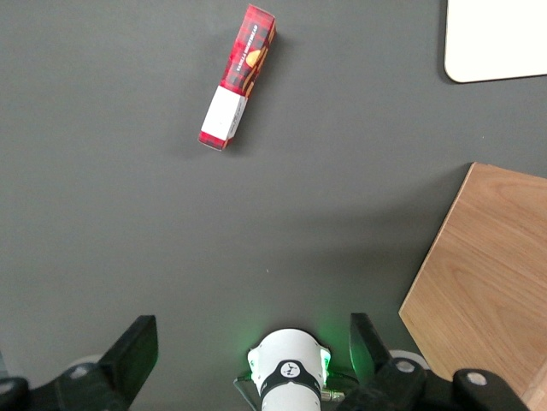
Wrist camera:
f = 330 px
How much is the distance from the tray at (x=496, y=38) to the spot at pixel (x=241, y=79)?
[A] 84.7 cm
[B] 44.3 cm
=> B
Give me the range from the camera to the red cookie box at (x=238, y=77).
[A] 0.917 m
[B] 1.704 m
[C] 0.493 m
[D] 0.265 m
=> C
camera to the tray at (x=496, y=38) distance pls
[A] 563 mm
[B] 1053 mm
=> A
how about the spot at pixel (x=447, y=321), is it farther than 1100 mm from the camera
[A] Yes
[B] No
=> B
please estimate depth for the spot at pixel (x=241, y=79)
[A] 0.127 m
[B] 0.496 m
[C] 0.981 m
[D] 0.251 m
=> B
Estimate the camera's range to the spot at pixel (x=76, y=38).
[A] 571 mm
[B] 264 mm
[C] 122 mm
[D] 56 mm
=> A
